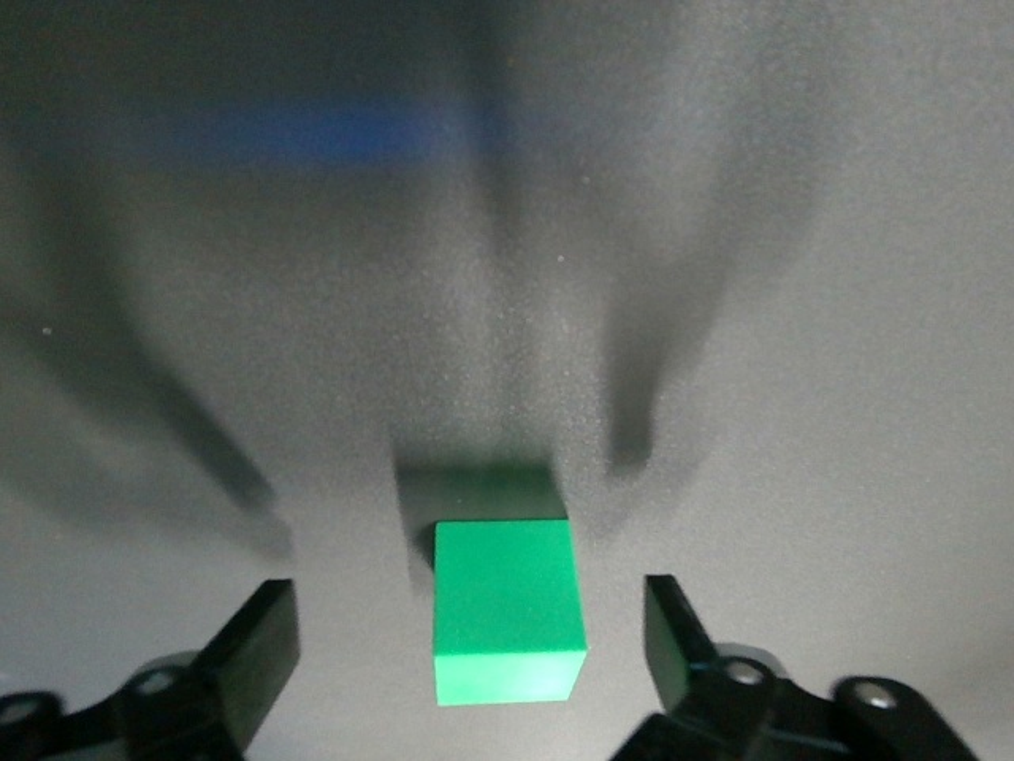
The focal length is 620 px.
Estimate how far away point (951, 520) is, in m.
0.17
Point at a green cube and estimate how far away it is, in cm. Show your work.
Location: (509, 622)
Opposite edges: (507, 520), (512, 701)
Apparent span = sqrt((512 - 507)^2 + (701 - 520)^2) = 181 px
Physical span: about 4.4 cm
Depth = focal length * physical span / apparent span = 620 * 4.4 / 181 = 15.1 cm
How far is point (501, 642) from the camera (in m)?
0.14
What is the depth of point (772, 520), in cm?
16.8
